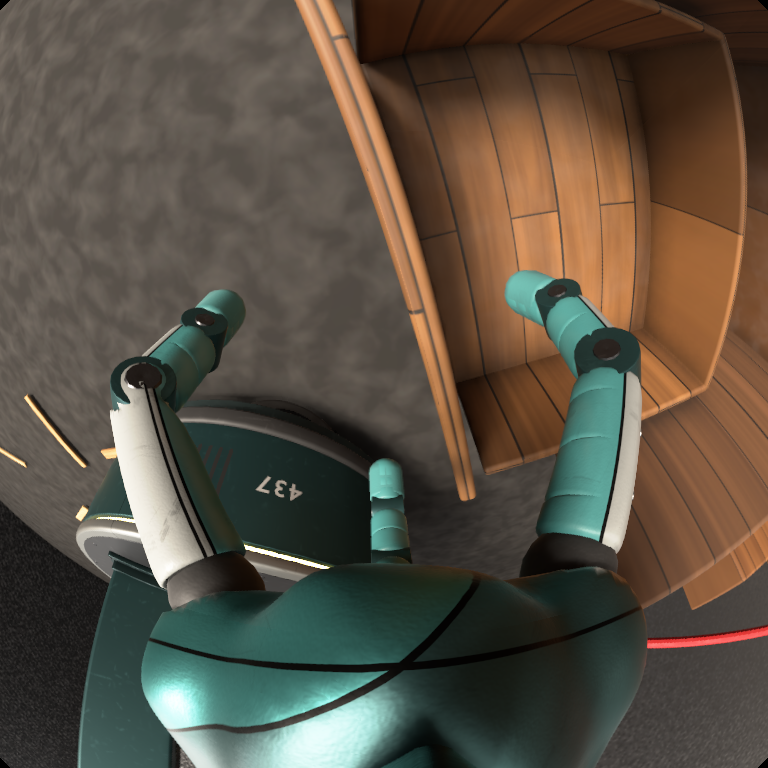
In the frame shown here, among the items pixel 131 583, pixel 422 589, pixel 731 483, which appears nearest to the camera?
pixel 422 589

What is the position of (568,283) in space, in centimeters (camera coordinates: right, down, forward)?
(6.3, -3.4, 9.4)

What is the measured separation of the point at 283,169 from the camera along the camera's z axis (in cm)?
26.2

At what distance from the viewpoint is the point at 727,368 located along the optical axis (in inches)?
9.29

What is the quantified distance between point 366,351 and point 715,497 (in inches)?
16.23

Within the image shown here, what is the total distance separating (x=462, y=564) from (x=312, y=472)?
759 mm

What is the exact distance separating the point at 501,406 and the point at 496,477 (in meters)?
0.34

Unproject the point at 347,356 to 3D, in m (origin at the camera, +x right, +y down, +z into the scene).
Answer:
(-0.046, -0.034, 0.402)

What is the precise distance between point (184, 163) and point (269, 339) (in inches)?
9.36

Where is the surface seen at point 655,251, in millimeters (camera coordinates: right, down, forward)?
(294, -143, 241)

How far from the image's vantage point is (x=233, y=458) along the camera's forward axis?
12.25 inches

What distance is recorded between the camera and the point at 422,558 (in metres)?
0.81

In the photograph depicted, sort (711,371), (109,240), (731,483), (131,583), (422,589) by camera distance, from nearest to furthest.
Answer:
(422,589), (731,483), (711,371), (131,583), (109,240)

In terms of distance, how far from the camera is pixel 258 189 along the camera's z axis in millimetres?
272

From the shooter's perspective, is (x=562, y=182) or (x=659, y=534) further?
(x=562, y=182)

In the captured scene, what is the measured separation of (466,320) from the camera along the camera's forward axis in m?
0.30

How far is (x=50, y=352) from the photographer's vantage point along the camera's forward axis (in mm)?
352

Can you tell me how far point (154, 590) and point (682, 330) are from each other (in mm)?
661

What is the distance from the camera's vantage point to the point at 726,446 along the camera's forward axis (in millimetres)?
181

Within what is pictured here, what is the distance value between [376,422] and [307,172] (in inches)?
13.50

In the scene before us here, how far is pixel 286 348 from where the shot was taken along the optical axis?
389mm

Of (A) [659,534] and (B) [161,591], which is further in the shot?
(B) [161,591]

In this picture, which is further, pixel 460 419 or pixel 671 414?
pixel 671 414
